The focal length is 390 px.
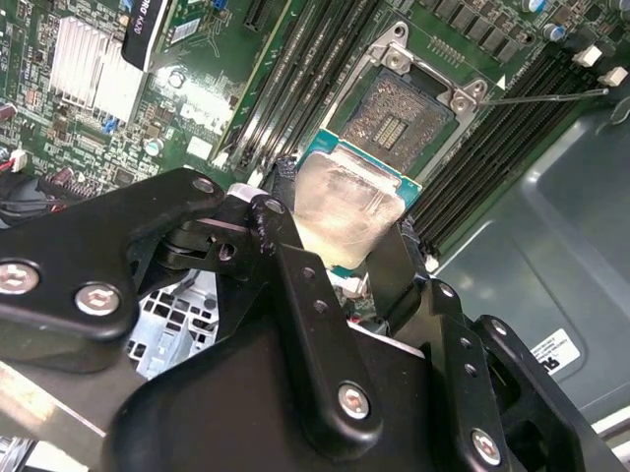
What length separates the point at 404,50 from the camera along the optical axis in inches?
8.04

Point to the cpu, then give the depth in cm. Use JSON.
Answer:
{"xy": [354, 192], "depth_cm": 14.2}

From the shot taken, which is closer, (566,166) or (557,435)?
(557,435)

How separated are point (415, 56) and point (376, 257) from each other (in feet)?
0.40

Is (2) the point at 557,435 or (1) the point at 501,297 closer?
(2) the point at 557,435

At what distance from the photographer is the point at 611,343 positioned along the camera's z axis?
162 millimetres

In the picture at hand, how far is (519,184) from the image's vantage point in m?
0.25

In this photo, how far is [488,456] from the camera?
0.07 metres

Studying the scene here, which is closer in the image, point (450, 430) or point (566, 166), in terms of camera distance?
point (450, 430)

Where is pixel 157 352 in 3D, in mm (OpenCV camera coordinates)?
(-112, 85, 279)

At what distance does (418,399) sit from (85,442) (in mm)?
59

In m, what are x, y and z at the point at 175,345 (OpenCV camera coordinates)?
(-0.103, 0.083, 0.291)

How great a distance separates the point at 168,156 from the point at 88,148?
5.0 centimetres

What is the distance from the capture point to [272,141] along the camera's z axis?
0.24m

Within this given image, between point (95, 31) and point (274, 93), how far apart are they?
0.314ft

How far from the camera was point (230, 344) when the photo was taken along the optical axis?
70mm

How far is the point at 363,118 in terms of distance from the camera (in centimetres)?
22.7

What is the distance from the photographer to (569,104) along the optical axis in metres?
0.22
